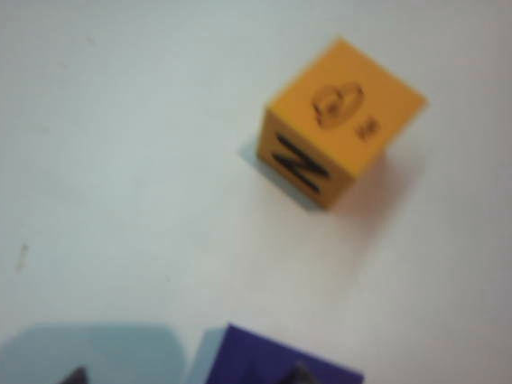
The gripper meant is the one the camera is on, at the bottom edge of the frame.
You're looking through the wrist camera. How would you move to aim straight at the yellow block at (334,119)?
Answer:
Roughly 52 mm right and 32 mm up.
what's the side-to-side gap from the fingers to the purple block at (252,361)
Answer:
It's 16 mm right.
How far in front of the tool tip does the purple block at (252,361) sit along the tool axis, ignoring sideways offset?
Answer:
36 mm ahead.
The yellow block at (334,119): how far in front of the fingers, along the direction the hand points?
Answer:
106 mm from the fingertips.
